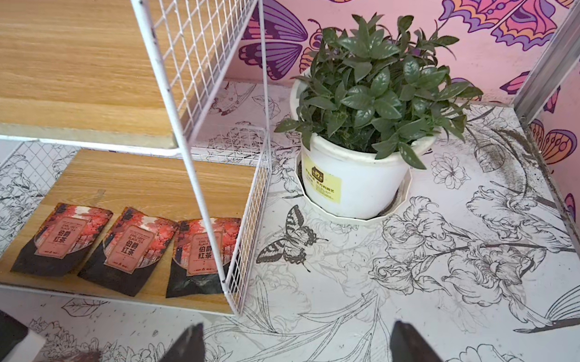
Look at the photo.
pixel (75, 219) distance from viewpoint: 40.5 centimetres
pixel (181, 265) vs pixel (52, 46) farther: pixel (181, 265)
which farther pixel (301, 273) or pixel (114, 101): pixel (301, 273)
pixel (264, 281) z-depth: 37.4 centimetres
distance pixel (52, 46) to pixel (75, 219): 26.3 centimetres
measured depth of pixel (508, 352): 32.7 centimetres
